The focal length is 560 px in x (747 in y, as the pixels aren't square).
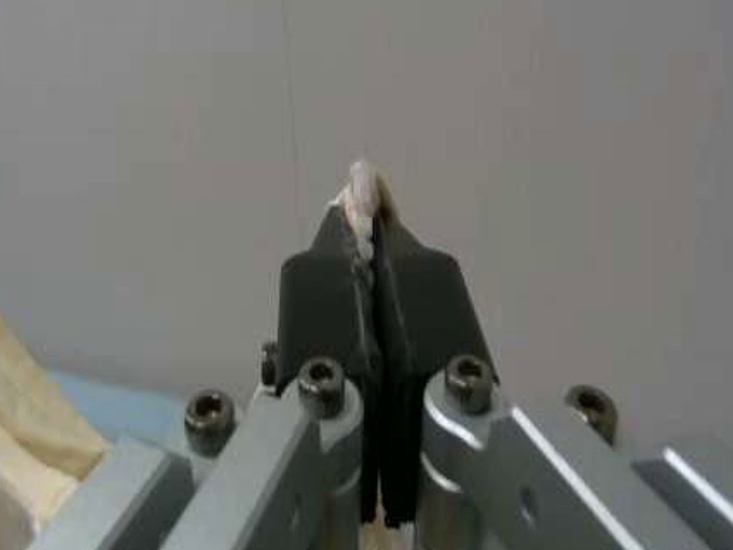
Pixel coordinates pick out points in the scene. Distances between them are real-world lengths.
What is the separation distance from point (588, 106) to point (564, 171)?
53 millimetres

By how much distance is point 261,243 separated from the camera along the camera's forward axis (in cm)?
74.8

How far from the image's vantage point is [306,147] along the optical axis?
692 mm

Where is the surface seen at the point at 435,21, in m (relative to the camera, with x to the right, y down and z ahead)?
(0.072, -0.203, 0.601)

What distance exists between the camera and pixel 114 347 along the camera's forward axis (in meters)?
0.885

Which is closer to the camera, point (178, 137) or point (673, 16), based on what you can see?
point (673, 16)

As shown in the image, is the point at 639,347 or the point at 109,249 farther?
the point at 109,249

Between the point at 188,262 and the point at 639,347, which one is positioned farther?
the point at 188,262

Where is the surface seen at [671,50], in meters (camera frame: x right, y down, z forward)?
(0.276, -0.154, 0.536)

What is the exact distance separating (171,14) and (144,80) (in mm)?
90

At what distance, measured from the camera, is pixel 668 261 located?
22.74 inches

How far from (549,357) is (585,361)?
36 millimetres

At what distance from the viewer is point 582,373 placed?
0.633m

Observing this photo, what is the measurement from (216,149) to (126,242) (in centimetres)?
21.0

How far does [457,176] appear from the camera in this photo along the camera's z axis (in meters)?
0.636

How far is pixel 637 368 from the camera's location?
0.611 metres

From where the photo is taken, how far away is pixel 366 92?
64.4 centimetres

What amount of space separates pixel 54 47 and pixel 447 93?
596mm

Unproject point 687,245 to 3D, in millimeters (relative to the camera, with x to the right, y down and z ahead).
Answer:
(304, -22, 569)

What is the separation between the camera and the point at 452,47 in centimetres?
60.3

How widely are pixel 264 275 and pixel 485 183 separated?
1.011ft
